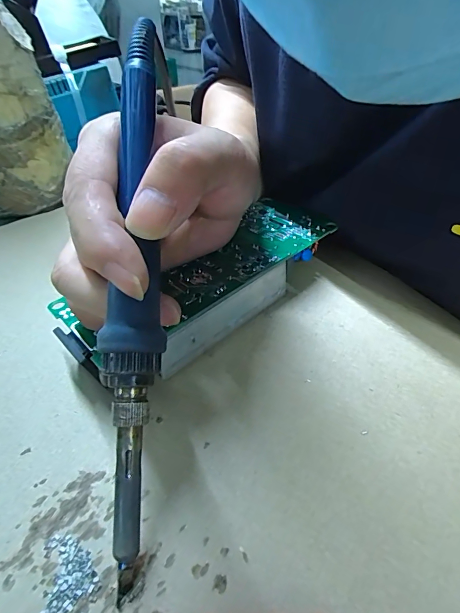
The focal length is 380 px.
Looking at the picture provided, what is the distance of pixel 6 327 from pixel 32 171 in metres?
0.167

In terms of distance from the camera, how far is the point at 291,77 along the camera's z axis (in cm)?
19.2

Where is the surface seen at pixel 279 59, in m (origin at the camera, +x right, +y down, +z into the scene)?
(0.026, -0.129, 0.198)

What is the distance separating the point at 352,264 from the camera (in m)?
0.241

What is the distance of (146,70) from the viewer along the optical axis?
14.8cm

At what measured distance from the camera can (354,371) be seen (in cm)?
18.4

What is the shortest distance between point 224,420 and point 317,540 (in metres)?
0.058

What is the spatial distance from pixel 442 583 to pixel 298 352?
10.4 cm

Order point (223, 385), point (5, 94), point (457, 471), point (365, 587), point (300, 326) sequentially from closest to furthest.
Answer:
1. point (365, 587)
2. point (457, 471)
3. point (223, 385)
4. point (300, 326)
5. point (5, 94)

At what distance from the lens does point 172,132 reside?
0.159 meters

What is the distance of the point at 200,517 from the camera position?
0.139 meters

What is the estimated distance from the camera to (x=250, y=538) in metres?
0.133

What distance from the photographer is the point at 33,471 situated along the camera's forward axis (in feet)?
0.520

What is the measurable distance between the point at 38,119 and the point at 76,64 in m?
0.151

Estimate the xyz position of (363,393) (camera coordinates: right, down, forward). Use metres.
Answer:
(0.061, 0.040, 0.174)

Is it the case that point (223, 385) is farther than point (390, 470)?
Yes

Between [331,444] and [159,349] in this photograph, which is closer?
[159,349]

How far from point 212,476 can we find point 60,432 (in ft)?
0.242

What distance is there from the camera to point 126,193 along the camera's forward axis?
13.8 centimetres

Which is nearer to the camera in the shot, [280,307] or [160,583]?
[160,583]

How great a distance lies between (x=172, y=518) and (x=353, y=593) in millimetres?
64

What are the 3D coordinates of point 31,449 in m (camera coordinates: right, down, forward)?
(-0.087, 0.063, 0.167)

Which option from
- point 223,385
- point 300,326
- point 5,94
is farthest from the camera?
point 5,94
